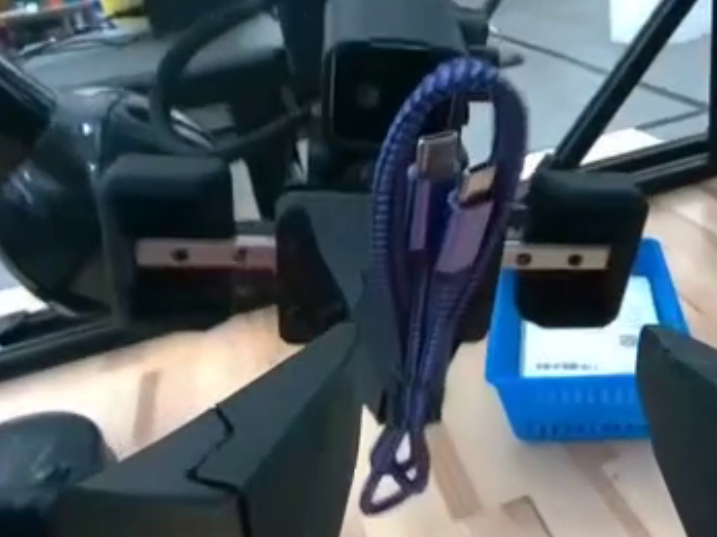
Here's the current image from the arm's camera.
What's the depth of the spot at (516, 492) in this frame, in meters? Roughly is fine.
0.36m
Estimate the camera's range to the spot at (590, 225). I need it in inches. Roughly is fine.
9in
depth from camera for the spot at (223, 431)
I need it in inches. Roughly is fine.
3in
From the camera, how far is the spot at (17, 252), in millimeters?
340mm
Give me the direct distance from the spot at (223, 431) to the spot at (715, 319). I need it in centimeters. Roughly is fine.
46cm
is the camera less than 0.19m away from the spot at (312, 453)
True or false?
True
